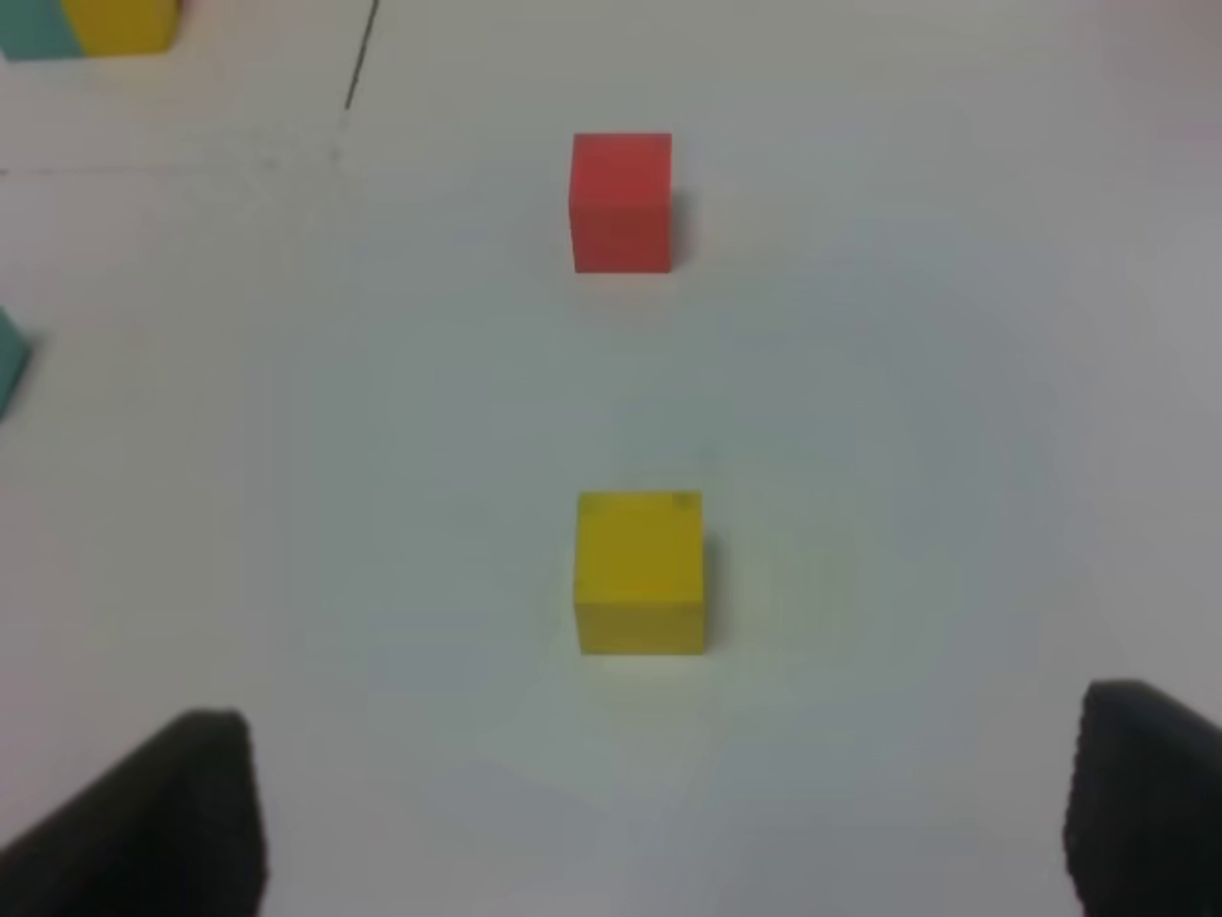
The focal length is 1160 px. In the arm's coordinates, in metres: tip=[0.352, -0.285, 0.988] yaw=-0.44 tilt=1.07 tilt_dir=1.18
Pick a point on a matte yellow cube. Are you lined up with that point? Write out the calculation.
Matte yellow cube: at (638, 572)
Spot straight below the gripper: below the image
Error right in the image ≈ -0.005 m
Error up in the image ≈ 0.142 m
Image right, in the arm's axes = (cos(yaw), sin(yaw)) = (cos(-0.44), sin(-0.44)) = (0.905, -0.426)
Image up, in the arm's axes = (-sin(yaw), cos(yaw)) = (0.426, 0.905)
Move = error right × image right + error up × image up = -0.005 × (0.905, -0.426) + 0.142 × (0.426, 0.905) = (0.056, 0.131) m
New position = tip + move = (0.352, -0.285) + (0.056, 0.131) = (0.408, -0.154) m
Distance to move = √(0.056² + 0.131²) = 0.142 m
Lined up (within 0.02 m)? 0.142 ≥ 0.02, so no
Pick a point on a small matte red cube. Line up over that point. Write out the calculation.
Small matte red cube: at (621, 170)
Spot straight below the gripper: below the image
Error right in the image ≈ -0.007 m
Error up in the image ≈ 0.322 m
Image right, in the arm's axes = (cos(yaw), sin(yaw)) = (cos(-0.44), sin(-0.44)) = (0.905, -0.426)
Image up, in the arm's axes = (-sin(yaw), cos(yaw)) = (0.426, 0.905)
Move = error right × image right + error up × image up = -0.007 × (0.905, -0.426) + 0.322 × (0.426, 0.905) = (0.131, 0.294) m
New position = tip + move = (0.352, -0.285) + (0.131, 0.294) = (0.483, 0.009) m
Distance to move = √(0.131² + 0.294²) = 0.322 m
Lined up before the move (within 0.02 m)? 0.322 ≥ 0.02, so no
